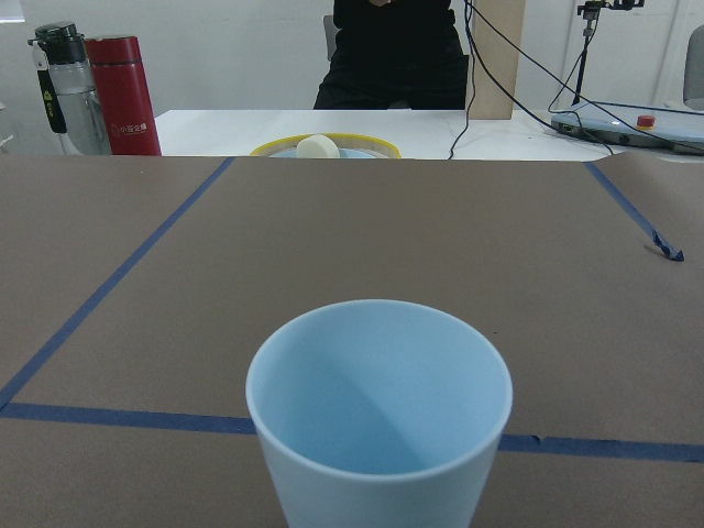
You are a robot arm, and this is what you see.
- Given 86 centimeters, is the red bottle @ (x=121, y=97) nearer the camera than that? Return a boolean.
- True
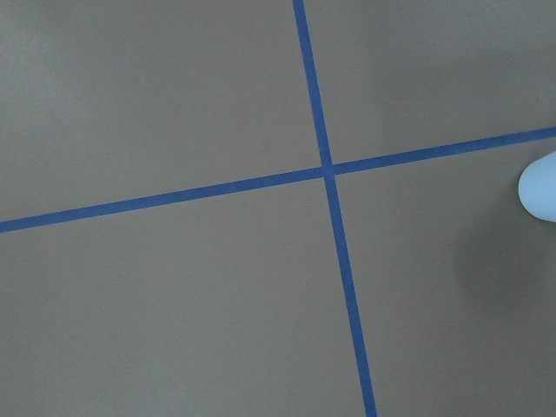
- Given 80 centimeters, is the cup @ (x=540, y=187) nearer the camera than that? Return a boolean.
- True
